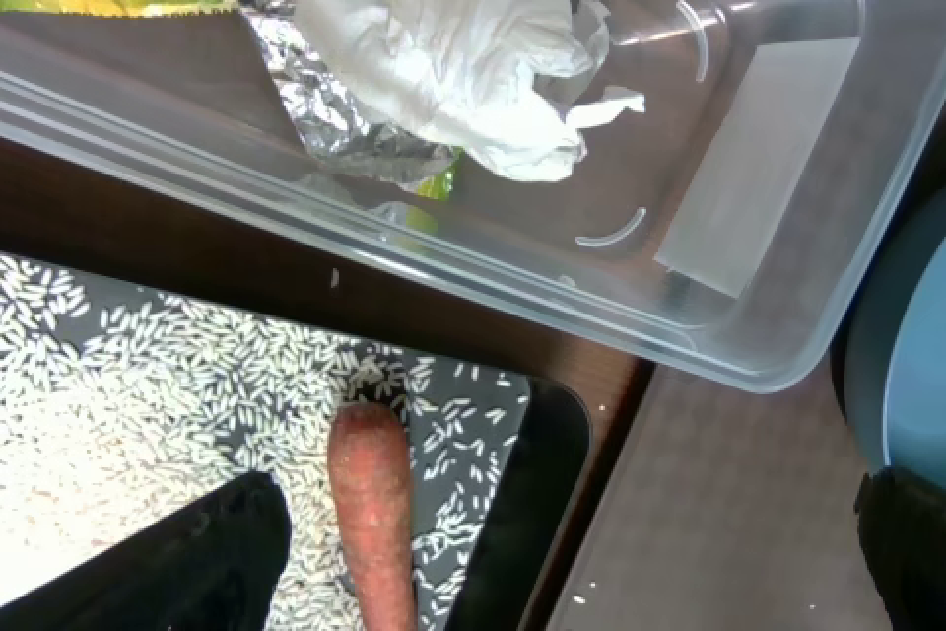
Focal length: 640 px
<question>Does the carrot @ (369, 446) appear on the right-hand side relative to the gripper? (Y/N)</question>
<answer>N</answer>
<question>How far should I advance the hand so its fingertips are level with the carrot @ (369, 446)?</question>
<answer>3.7 inches</answer>
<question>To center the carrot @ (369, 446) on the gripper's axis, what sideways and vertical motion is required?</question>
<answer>2.6 inches left and 2.8 inches down</answer>
